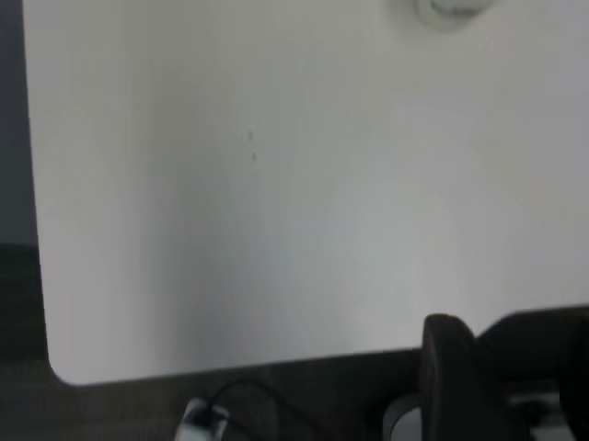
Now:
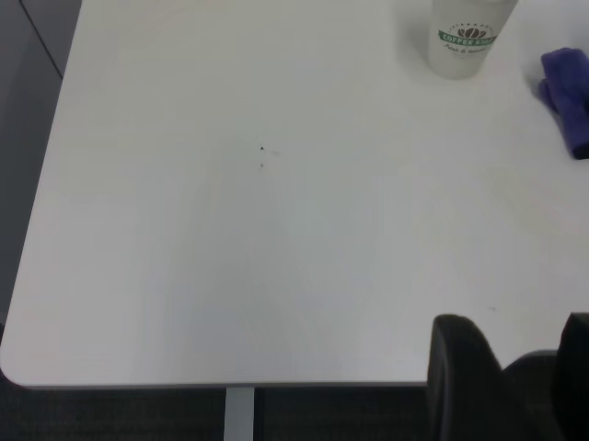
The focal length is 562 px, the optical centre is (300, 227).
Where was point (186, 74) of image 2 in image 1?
[152, 51]
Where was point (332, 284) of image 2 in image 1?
[333, 273]
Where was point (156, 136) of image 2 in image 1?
[138, 133]
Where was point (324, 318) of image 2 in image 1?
[329, 306]
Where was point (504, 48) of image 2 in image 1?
out of view
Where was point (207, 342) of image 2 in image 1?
[230, 338]
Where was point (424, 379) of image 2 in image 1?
[417, 346]
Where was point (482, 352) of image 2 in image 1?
on the gripper
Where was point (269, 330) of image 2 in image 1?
[282, 322]
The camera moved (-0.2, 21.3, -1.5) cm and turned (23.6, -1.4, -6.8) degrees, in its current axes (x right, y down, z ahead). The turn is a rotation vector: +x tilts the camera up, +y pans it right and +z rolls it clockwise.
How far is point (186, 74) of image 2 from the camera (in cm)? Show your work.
In image 1: (152, 51)
Lens distortion: small
With the camera's turn undone = (152, 51) rotated by (-23.6, 1.4, 6.8) degrees = (180, 273)
Disparity in y = 273 − 74 = 199 px
Pixels from centre = 273 − 227 = 46 px
Depth = (focal length × move down − pixels from centre × move ahead) / disparity = (562 × 21.3 − 46 × (-1.5)) / 199 = (11970.6 − (-69)) / 199 = 12039.6 / 199 = 60.5 cm
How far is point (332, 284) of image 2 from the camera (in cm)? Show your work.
In image 1: (333, 273)
Lens distortion: small
With the camera's turn undone = (333, 273) rotated by (-23.6, 1.4, 6.8) degrees = (331, 534)
Disparity in y = 534 − 284 = 250 px
Pixels from centre = 534 − 227 = 307 px
Depth = (focal length × move down − pixels from centre × move ahead) / disparity = (562 × 21.3 − 307 × (-1.5)) / 250 = (11970.6 − (-460.5)) / 250 = 12431.1 / 250 = 49.7 cm
